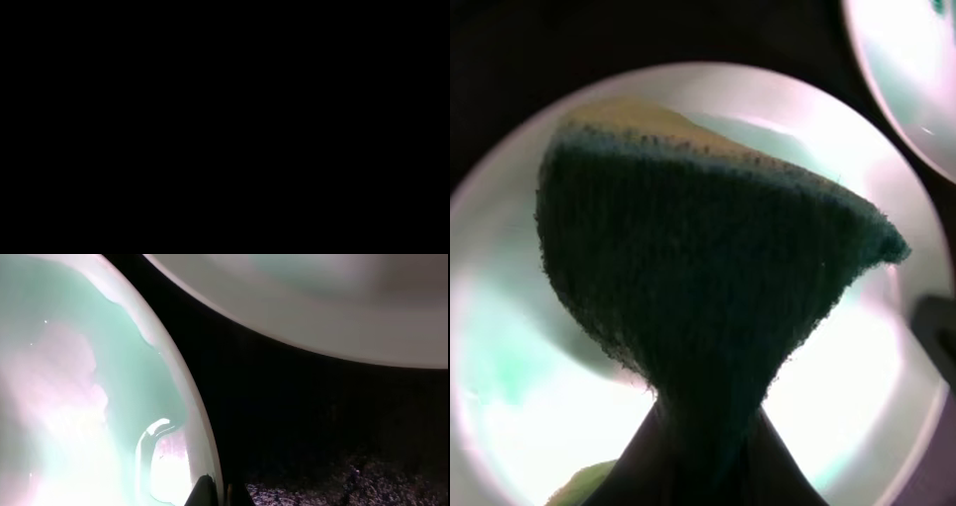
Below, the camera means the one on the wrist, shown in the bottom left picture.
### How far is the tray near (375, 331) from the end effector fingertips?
0.07 m

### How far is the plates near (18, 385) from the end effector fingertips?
0.08 m

